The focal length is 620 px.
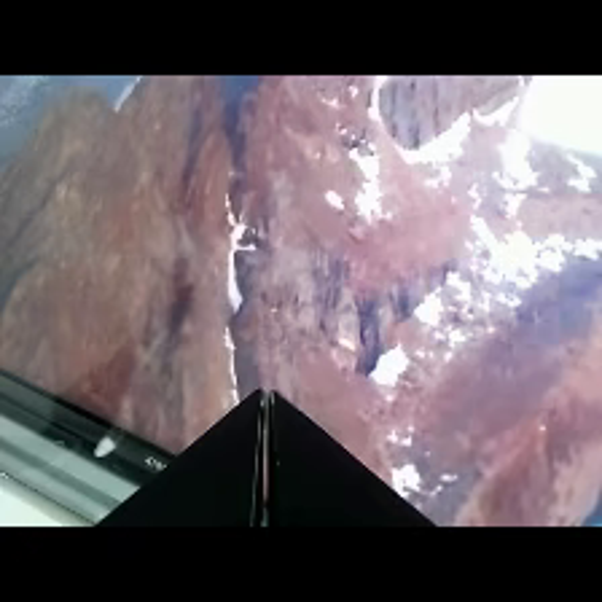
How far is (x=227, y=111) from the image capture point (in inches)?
12.83

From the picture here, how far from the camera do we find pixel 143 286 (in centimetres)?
36.5

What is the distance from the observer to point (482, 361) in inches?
10.89

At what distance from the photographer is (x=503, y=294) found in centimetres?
27.7

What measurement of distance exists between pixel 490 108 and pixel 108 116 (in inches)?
8.87

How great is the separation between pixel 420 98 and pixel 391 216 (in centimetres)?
5.7

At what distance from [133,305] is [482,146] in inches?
8.23

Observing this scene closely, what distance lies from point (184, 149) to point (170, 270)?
6.8 cm

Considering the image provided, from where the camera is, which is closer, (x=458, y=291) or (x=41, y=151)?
(x=458, y=291)

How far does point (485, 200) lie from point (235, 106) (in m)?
0.14

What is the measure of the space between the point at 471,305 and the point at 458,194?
0.172 ft

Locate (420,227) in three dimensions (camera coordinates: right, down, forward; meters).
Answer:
(0.075, -0.050, 0.291)

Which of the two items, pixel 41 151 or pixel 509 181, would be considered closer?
pixel 509 181

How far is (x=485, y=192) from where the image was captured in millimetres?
283

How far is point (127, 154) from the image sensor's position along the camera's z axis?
1.248 ft

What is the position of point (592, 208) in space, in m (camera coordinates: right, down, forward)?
(0.144, -0.054, 0.268)

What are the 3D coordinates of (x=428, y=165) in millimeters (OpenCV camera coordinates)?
(78, -79, 289)

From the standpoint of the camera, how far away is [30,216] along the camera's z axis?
400 millimetres

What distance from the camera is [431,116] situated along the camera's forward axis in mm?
288

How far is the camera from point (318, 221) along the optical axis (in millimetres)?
303

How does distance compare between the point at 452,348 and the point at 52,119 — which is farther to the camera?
the point at 52,119
